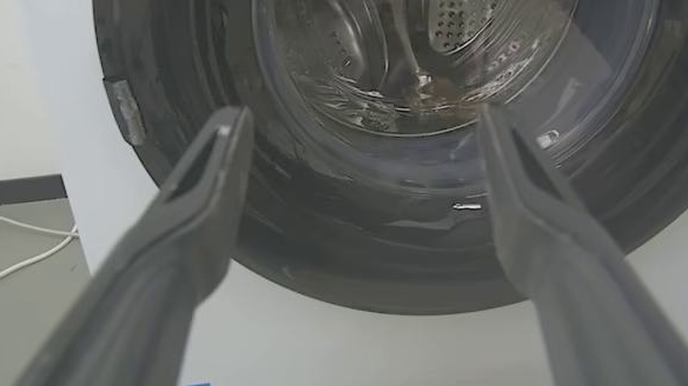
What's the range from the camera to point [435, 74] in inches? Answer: 19.3 inches.
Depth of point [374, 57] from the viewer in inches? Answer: 18.6 inches.
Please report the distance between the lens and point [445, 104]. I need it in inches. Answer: 19.8 inches.
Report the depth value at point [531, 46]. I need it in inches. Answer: 18.9 inches.
